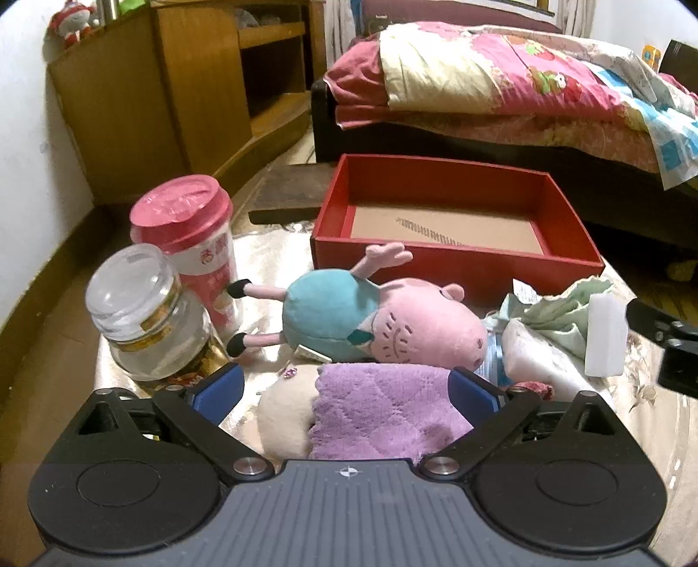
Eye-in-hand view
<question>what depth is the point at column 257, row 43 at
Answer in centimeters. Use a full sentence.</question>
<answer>In camera coordinates, the point at column 257, row 43 has a depth of 78.6 centimeters.</answer>
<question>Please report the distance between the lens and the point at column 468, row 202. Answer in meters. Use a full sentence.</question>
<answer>The point at column 468, row 202 appears at a camera distance of 0.411 meters.</answer>
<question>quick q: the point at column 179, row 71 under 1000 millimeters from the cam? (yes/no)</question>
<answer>yes</answer>
